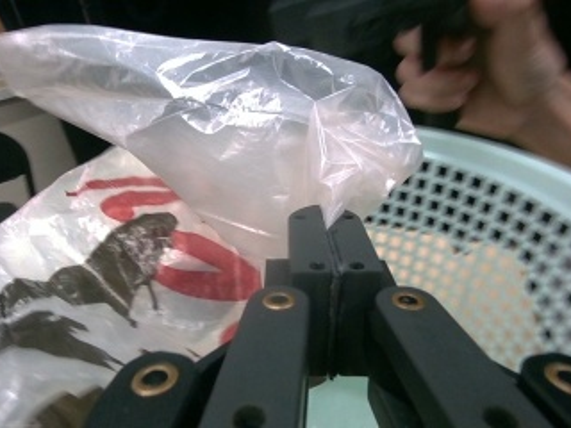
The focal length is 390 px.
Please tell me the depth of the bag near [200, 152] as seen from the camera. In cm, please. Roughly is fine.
16
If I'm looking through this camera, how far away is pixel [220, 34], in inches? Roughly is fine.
52
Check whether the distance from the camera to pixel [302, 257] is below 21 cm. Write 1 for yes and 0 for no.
1
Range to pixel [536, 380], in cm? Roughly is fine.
6
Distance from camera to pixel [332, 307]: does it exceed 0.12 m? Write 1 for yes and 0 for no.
0
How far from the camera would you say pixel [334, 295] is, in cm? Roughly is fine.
8
